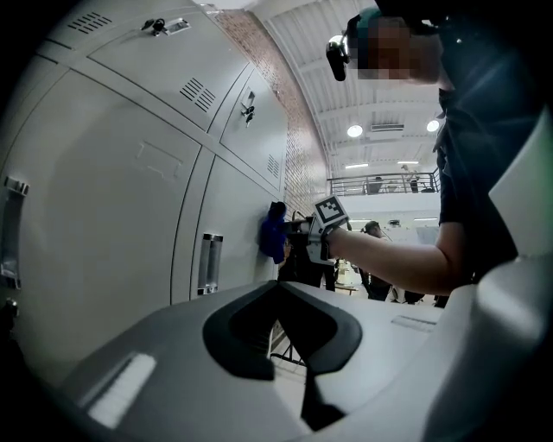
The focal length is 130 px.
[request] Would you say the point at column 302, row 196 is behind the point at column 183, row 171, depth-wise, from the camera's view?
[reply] Yes.
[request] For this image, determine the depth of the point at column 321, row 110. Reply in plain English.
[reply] The camera depth at the point at column 321, row 110 is 343.1cm.
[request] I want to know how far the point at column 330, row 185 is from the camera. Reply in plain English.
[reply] The point at column 330, row 185 lies at roughly 535.5cm from the camera.
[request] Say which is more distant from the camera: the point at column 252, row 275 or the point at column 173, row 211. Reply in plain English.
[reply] Depth comparison of the point at column 252, row 275 and the point at column 173, row 211: the farther is the point at column 252, row 275.
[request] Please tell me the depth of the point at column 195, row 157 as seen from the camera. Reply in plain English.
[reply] The distance from the camera to the point at column 195, row 157 is 18.2cm.
